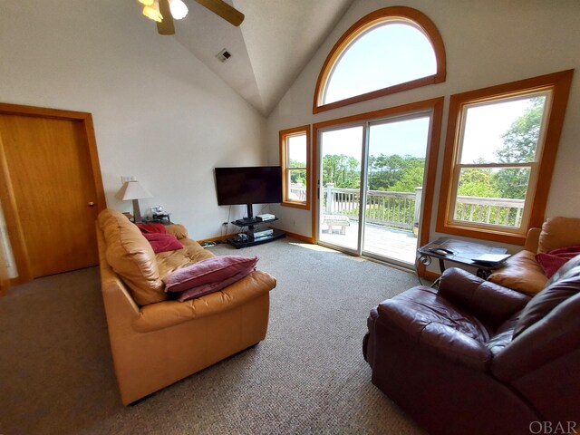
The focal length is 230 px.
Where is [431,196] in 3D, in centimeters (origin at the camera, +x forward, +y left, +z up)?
(269, -167, 25)

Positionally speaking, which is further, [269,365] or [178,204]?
[178,204]

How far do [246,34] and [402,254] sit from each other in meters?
3.83

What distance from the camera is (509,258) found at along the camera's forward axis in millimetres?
1954

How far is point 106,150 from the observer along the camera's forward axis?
313cm

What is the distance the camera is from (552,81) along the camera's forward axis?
6.26 feet

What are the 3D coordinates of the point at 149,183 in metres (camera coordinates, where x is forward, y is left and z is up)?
(3.54, 2.17, 0.53)

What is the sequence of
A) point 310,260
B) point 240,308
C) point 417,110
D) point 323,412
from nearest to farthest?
point 323,412, point 240,308, point 417,110, point 310,260

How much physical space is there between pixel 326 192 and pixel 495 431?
14.6 feet

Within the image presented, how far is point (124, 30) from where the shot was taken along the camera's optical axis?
121 inches

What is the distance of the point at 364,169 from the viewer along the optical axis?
10.9 feet

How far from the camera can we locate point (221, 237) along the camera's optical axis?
448cm

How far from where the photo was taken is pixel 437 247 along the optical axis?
2.26 metres

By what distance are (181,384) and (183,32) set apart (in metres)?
4.20

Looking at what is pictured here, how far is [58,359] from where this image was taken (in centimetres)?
166

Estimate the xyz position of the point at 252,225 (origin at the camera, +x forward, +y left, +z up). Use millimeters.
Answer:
(4234, 696, -143)

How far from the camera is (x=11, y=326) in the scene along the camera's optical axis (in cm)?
201

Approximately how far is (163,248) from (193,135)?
2144 mm

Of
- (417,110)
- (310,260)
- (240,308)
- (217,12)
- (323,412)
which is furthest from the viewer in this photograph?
(310,260)

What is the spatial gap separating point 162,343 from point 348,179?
358cm

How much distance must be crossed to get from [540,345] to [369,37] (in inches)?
144

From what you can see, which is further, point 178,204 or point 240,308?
point 178,204
